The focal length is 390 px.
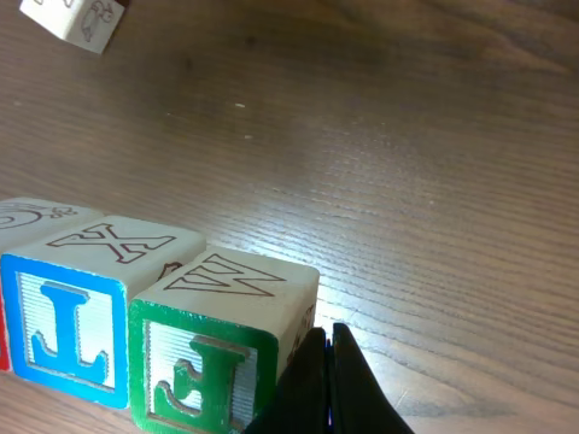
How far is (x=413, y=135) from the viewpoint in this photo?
0.657 ft

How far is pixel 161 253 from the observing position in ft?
0.353

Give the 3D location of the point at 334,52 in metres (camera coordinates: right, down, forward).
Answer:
(0.024, -0.087, 0.204)

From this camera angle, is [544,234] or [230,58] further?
[230,58]

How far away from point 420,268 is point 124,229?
0.492ft

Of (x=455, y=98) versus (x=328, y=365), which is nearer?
(x=328, y=365)

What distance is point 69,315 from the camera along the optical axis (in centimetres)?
9.6

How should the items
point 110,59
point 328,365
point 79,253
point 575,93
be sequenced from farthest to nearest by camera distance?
point 110,59, point 575,93, point 79,253, point 328,365

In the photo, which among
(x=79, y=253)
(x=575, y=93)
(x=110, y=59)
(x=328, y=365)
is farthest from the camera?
(x=110, y=59)

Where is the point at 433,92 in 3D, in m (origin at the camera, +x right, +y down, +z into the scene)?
(0.074, -0.064, 0.195)

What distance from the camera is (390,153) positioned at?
0.204m

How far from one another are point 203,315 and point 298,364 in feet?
0.079

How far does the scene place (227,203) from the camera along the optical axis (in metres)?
0.228

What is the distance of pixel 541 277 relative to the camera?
19.4 cm

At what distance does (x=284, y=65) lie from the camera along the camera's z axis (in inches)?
8.31

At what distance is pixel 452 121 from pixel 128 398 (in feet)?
0.599

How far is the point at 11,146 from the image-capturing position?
0.840 feet

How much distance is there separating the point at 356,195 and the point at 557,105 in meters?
0.109

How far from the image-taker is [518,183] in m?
0.191

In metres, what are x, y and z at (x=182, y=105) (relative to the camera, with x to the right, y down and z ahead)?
(-0.060, -0.063, 0.227)

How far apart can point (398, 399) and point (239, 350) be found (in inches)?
6.84

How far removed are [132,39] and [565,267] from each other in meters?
0.267

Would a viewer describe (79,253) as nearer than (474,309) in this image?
Yes
